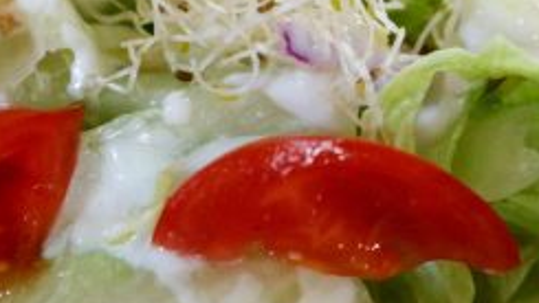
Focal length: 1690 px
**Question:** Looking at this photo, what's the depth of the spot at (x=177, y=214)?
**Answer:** approx. 27.0 cm

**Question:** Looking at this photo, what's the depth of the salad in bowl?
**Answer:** approx. 27.1 cm

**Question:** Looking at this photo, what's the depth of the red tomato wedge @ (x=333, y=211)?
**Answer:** approx. 27.4 cm

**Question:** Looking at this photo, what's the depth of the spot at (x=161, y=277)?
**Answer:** approx. 26.8 cm

